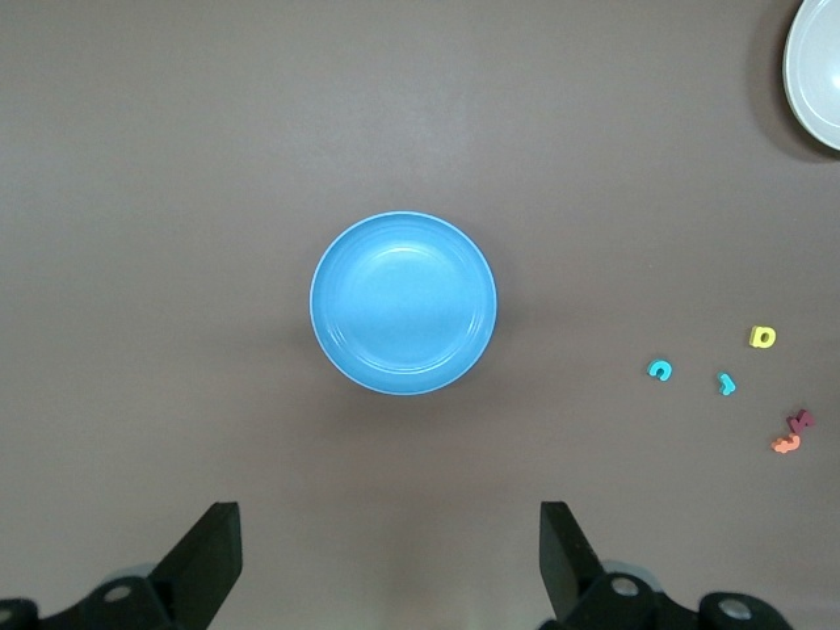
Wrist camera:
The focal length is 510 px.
As far as I can tell, the blue plate located at (403, 303) is 55.5 cm from the camera.
The blue plate located at (403, 303) has a width of 19.8 cm.
The distance separating the blue plate located at (403, 303) and the beige-white plate located at (817, 71) is roughly 48.8 cm.
The camera depth at the beige-white plate located at (817, 71) is 51.8 cm.
